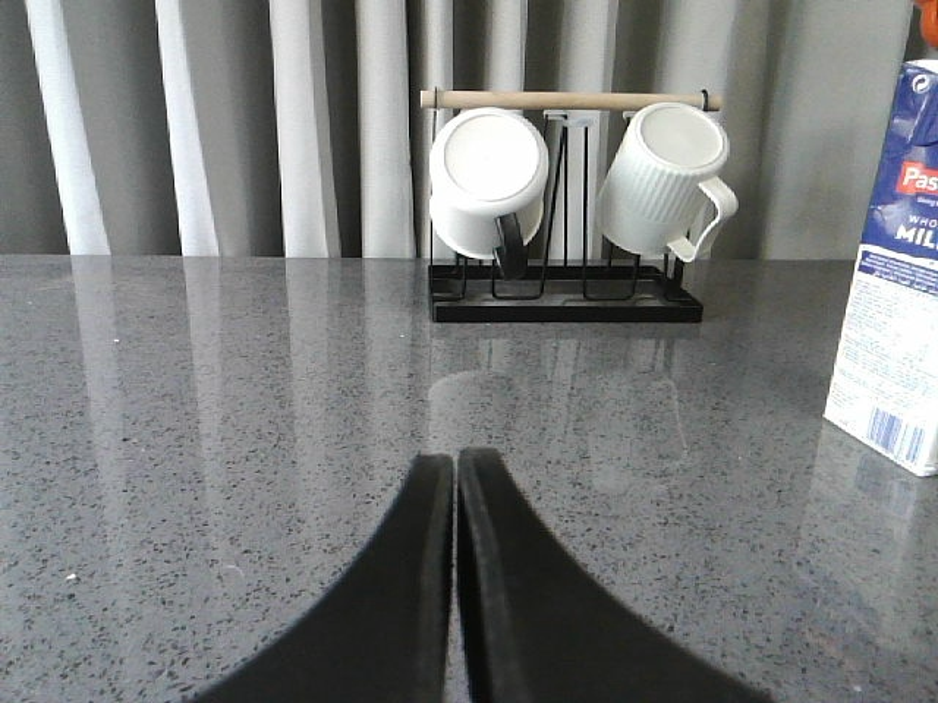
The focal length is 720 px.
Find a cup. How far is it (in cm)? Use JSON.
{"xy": [663, 179], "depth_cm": 52.6}
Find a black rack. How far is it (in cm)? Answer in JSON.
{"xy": [581, 289], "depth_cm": 66.7}
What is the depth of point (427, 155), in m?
0.739
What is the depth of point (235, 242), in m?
0.758
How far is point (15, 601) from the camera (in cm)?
27.4
